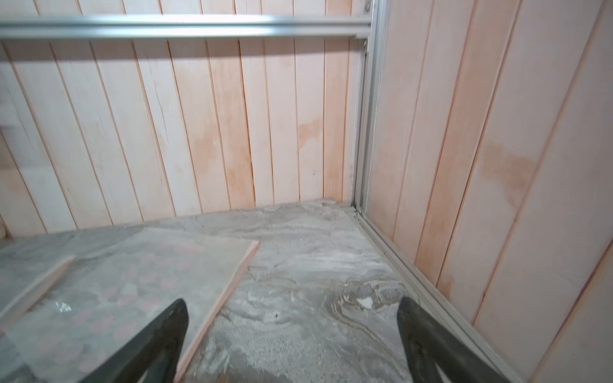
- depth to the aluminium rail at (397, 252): 43 centimeters.
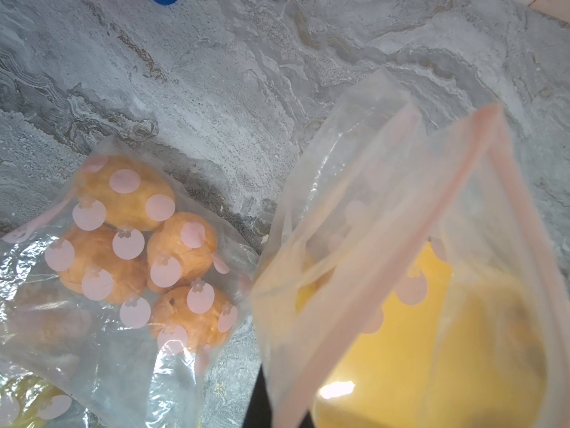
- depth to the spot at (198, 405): 28 centimeters.
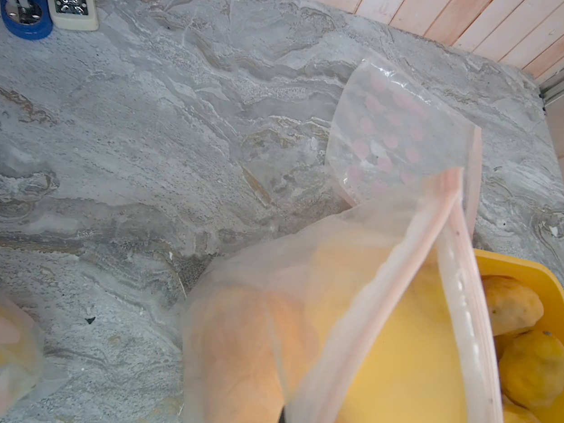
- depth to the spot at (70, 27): 33 centimeters.
